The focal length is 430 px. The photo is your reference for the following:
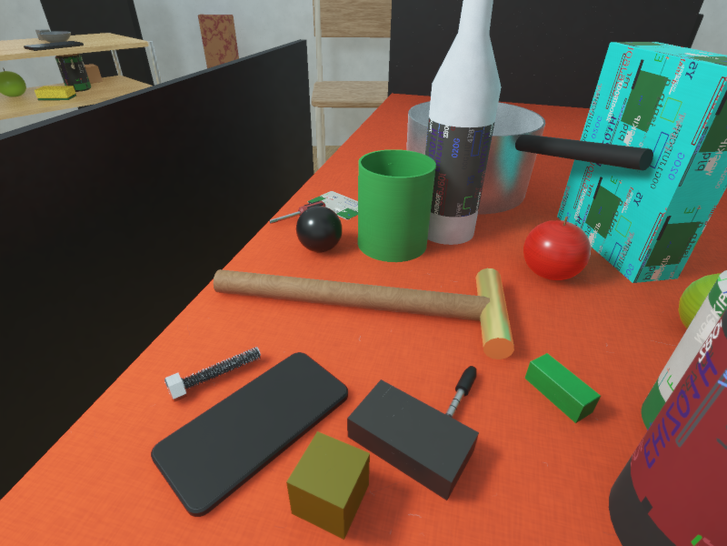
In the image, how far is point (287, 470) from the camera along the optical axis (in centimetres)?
30.3

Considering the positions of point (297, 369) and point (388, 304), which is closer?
point (297, 369)

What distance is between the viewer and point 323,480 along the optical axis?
258 millimetres

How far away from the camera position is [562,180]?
0.737 m

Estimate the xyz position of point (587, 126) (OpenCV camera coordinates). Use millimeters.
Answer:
(284, -185, 545)

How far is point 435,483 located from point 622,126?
1.450ft

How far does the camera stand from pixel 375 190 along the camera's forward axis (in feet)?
1.563

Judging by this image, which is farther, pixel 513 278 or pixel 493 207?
pixel 493 207

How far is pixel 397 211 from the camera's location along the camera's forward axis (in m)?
0.483

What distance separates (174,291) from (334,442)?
2.207ft

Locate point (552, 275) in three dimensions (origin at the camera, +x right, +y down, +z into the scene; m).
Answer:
(0.207, 0.002, 0.472)

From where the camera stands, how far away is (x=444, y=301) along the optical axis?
42.4 cm

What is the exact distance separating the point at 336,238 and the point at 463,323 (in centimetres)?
18.2

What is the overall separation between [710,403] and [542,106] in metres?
1.119

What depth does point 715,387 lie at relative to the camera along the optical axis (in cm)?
19.7

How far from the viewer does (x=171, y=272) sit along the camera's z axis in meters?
0.828

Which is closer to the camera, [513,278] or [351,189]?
[513,278]
